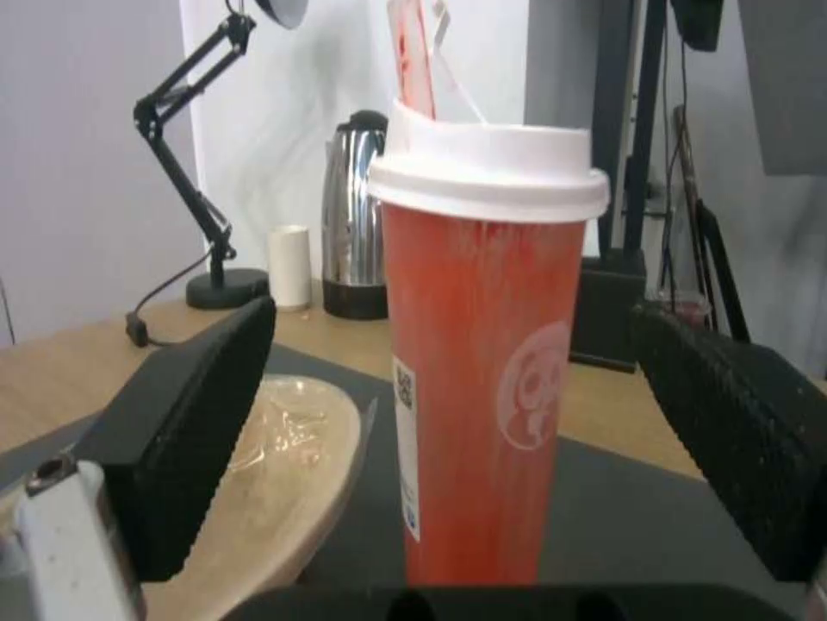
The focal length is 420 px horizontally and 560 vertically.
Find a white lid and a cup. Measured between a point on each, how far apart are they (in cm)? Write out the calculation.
White lid: pixel (498, 173), depth ≈ 12.9 cm
Cup: pixel (289, 242), depth ≈ 66.6 cm
Gap in the image plane ≈ 23.0 cm
Depth gap = 66.6 - 12.9 = 53.7 cm
Straight-line distance = sqrt(gap in the image plane^2 + depth gap^2) = sqrt(23.0^2 + 53.7^2) = 58.4 cm
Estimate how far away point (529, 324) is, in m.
0.142
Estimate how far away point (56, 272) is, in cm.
90.0
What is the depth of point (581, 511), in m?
0.297
